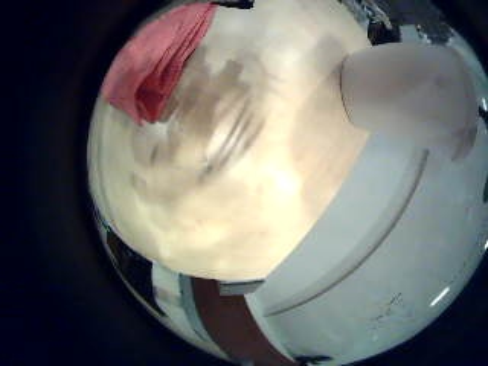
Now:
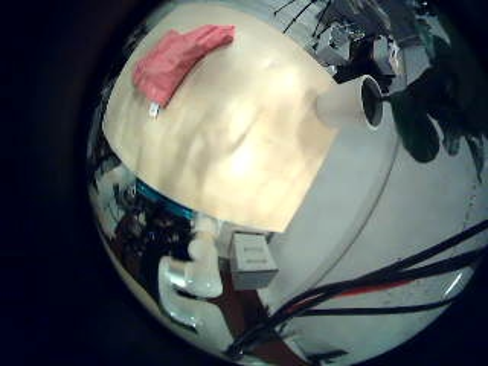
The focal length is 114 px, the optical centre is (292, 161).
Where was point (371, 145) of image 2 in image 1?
[391, 152]
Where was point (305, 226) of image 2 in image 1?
hidden
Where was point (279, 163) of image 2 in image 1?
[245, 214]
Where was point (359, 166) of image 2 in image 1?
[373, 179]
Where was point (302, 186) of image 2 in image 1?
[296, 235]
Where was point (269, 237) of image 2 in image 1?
hidden
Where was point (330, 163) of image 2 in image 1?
hidden
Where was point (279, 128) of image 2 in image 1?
[237, 130]
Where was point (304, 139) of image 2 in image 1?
[307, 155]
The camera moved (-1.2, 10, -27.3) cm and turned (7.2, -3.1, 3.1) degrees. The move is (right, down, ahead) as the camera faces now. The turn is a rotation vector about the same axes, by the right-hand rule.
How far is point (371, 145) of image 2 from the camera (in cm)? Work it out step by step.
Match in image 1: (391, 152)
Lens distortion: too large to triangulate
Estimated depth ≈ 76.9 cm
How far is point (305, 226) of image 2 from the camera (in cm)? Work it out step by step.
Match in image 1: hidden, so can't triangulate
Estimated depth ≈ 95.1 cm
